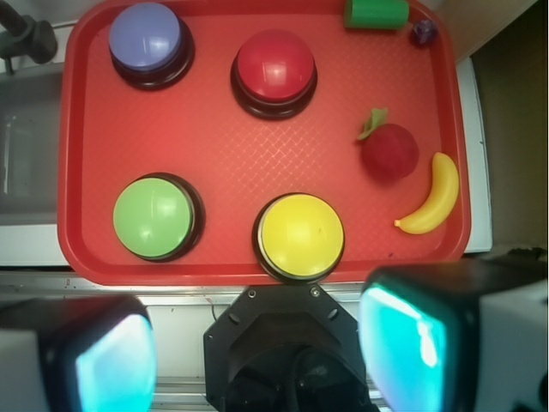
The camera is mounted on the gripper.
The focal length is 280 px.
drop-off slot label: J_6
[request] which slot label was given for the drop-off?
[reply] The drop-off slot label is J_6.
[request] what is distance of the yellow button at (302,234) to the camera
A rough figure will do.
[reply] 0.24 m
[request] Would the point at (431,164) be farther from the viewpoint than the point at (284,243)?
[reply] yes
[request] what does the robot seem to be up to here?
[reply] The gripper is open over a tray of objects, so it looks set up for pressing or picking something, though nothing is being held yet.
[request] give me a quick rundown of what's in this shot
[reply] A wrist camera view of a red tray holding four round push buttons in different colours, a toy banana, a red toy fruit or vegetable with a green leaf, a green cylinder and a small dark die-like object, with gripper fingers at the bottom.
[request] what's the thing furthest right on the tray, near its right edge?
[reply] It's a yellow toy banana.
